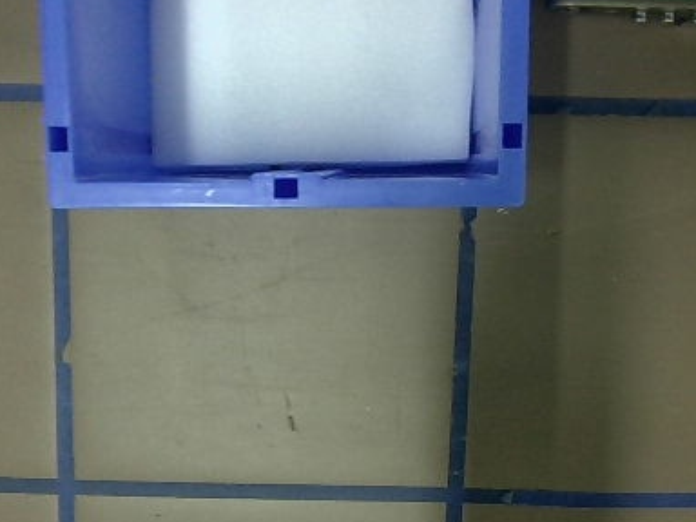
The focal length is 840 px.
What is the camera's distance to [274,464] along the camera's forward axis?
51.1 cm

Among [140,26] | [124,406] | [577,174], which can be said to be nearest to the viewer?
[140,26]

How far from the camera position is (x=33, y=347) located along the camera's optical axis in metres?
0.513

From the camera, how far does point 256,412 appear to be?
20.02 inches

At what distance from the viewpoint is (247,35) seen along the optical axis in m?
0.453

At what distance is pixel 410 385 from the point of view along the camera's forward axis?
50.0cm

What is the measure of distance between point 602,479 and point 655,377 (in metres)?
0.070

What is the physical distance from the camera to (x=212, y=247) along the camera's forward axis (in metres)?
0.500

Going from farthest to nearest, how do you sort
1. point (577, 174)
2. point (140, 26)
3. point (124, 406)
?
point (124, 406) > point (577, 174) > point (140, 26)

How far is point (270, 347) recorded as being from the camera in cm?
50.3

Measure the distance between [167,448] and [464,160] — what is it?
0.250 meters

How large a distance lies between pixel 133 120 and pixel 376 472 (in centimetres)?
24.7

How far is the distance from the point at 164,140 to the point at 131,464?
0.201 m

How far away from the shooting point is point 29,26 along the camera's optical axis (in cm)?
49.3

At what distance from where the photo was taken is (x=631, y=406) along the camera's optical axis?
1.616 feet

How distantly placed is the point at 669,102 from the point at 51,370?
39.5cm

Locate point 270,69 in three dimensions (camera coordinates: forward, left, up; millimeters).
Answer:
(454, 40, 101)

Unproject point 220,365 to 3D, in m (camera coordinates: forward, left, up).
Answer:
(0.507, 0.076, -0.063)

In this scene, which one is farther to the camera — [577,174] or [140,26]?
[577,174]

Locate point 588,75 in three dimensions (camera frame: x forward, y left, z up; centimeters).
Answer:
(47.4, -13.6, 10.5)

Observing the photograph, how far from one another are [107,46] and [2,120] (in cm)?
13.6

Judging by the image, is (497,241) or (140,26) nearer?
(140,26)

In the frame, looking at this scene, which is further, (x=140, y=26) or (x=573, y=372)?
(x=573, y=372)
